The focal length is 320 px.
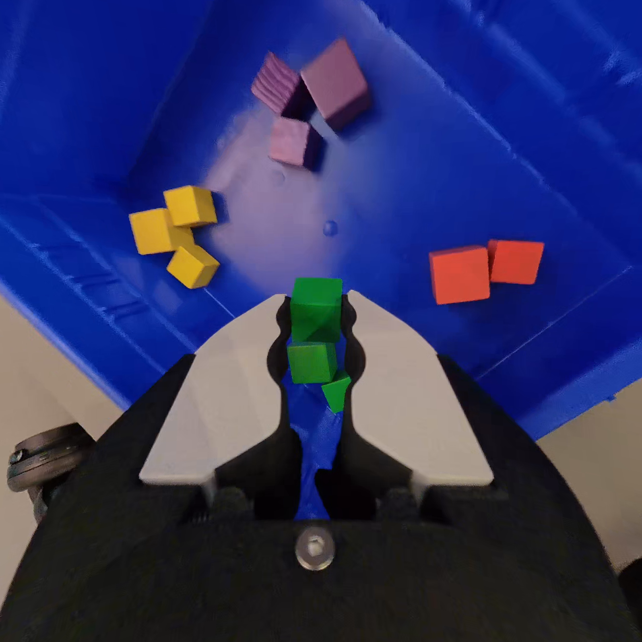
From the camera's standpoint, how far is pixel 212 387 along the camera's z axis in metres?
0.08

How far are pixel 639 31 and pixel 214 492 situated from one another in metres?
0.15

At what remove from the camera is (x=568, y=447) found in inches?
7.98

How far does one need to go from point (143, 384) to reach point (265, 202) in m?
0.13

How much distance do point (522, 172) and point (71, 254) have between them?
0.24 metres

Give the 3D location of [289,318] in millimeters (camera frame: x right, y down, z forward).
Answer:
(-13, -1, 126)

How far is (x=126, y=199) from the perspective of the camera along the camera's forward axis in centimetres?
22.7

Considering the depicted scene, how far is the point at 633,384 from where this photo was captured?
0.19 m

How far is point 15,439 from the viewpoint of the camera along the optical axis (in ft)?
1.30

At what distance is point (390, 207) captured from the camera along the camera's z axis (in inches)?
7.43

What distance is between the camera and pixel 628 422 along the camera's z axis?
0.19 meters

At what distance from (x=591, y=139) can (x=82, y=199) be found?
27.0 cm

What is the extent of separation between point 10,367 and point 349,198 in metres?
0.43

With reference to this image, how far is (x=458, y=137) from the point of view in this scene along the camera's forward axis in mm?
172

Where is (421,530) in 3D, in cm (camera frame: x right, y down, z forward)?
(1.5, 3.3, 5.1)

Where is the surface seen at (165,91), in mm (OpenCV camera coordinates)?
(-96, -141, 198)

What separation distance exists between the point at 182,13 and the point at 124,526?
0.24 m

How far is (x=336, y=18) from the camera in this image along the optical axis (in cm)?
17.1
